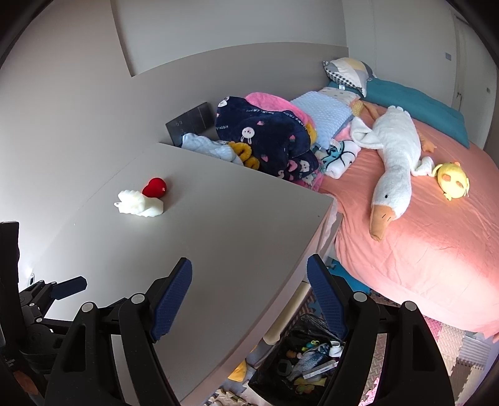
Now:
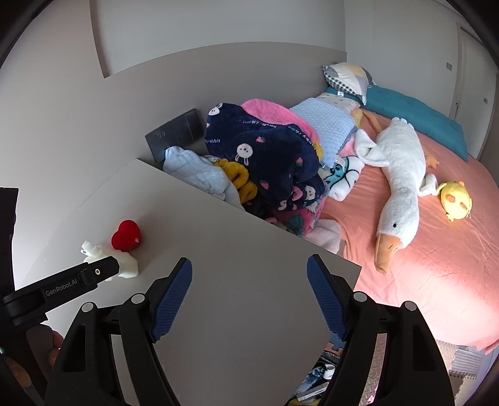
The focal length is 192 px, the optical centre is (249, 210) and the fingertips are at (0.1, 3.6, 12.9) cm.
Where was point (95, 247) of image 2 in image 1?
[131, 191]
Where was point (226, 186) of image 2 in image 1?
[233, 157]
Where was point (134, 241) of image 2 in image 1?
[161, 190]
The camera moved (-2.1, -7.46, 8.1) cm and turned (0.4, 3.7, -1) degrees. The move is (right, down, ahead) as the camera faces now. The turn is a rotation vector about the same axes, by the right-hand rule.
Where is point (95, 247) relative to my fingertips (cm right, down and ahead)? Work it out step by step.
Match in image 1: (131, 191)
Lens distortion: too large to triangulate
Depth by eye ≈ 16.7 cm
Right of the camera ≈ -17.9 cm
Down from the camera ≈ 4.4 cm
Offset = (right, down, depth) - fingertips = (-17.9, 4.4, 16.7) - (0.1, 3.6, 12.9) = (-18.0, 0.8, 3.8) cm
Would closing now pinch that exact spot? no
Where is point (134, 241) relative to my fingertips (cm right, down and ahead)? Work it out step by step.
Match in image 1: (161, 190)
Lens distortion: too large to triangulate
Depth by eye ≈ 21.5 cm
Right of the camera ≈ -15.0 cm
Down from the camera ≈ 4.1 cm
Offset = (right, down, depth) - fingertips = (-15.0, 4.1, 21.5) - (0.1, 3.6, 12.9) = (-15.1, 0.5, 8.6) cm
Would closing now pinch that exact spot? no
